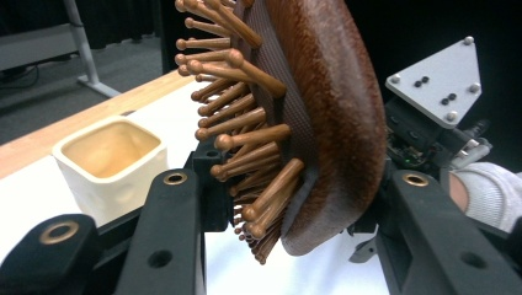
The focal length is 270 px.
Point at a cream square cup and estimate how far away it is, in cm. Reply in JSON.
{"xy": [111, 156], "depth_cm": 29.8}
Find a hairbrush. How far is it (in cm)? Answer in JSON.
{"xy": [291, 111], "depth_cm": 7.2}
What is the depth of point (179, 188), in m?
0.073
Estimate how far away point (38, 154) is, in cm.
40.0
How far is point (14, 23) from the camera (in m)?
1.354
